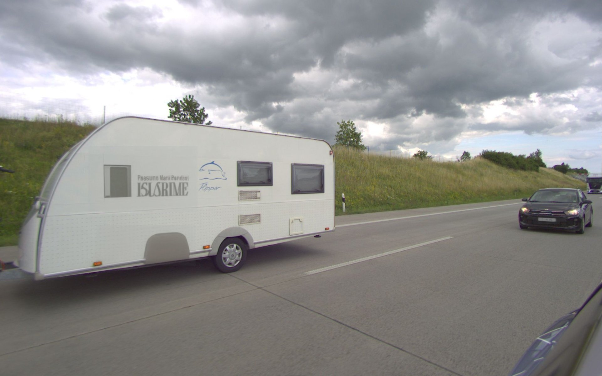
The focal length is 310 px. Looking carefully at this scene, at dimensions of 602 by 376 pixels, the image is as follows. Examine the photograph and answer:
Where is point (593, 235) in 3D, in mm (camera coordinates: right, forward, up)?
(8860, 9302, -1478)

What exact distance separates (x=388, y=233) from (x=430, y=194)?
24369mm

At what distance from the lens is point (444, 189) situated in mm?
35338

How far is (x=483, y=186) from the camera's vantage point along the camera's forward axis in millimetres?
42955

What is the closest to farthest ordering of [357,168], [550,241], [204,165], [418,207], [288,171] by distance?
[204,165], [288,171], [550,241], [418,207], [357,168]

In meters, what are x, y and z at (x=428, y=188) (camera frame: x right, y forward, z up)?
(13.49, 32.03, -0.44)

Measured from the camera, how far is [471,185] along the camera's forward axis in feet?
137

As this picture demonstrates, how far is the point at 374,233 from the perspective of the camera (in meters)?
9.73

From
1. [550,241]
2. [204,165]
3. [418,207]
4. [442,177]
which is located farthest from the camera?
[442,177]

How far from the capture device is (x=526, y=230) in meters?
10.4

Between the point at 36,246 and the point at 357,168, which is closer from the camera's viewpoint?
the point at 36,246

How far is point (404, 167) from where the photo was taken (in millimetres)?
38779

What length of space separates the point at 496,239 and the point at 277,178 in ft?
21.7

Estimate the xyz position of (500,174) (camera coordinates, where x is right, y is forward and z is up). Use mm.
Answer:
(41631, 63736, 2049)

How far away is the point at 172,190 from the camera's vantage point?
195 inches

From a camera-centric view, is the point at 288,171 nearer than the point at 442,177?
Yes

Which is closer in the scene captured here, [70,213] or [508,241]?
[70,213]

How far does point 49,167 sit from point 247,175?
9.64 feet

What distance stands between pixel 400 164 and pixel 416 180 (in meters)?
6.48

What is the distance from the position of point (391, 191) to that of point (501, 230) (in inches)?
676

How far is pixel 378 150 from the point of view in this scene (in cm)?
4048

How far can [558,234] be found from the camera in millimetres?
9546

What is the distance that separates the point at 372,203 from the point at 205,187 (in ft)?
66.0
